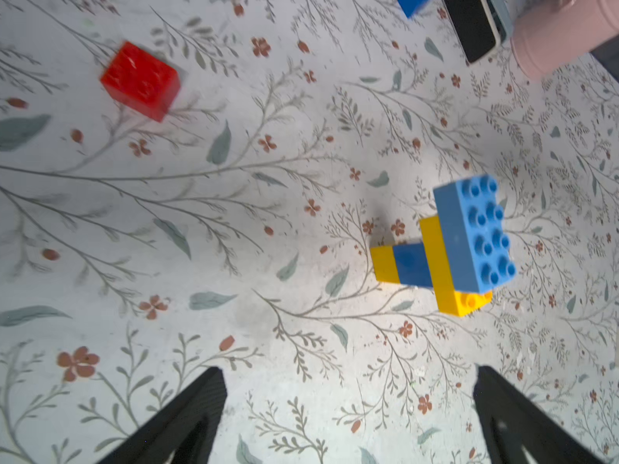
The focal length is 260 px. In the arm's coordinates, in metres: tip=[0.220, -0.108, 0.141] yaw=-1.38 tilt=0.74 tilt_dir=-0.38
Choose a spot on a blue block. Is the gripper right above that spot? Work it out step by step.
Blue block: at (470, 213)
Spot straight below the gripper: (277, 319)
Gap right in the image ≈ 0.084 m
Gap up in the image ≈ 0.067 m
Image right, in the arm's axes = (cos(yaw), sin(yaw)) = (cos(-1.38), sin(-1.38)) = (0.190, -0.982)
Image up, in the arm's axes = (-sin(yaw), cos(yaw)) = (0.982, 0.190)
Move = gap right × image right + gap up × image up = 0.084 × (0.190, -0.982) + 0.067 × (0.982, 0.190) = (0.082, -0.070) m
Target = tip + move = (0.220, -0.108) + (0.082, -0.070) = (0.302, -0.178) m
Distance to move = √(0.082² + (-0.070)²) = 0.108 m
Lined up (within 0.02 m)? 0.108 ≥ 0.02, so no
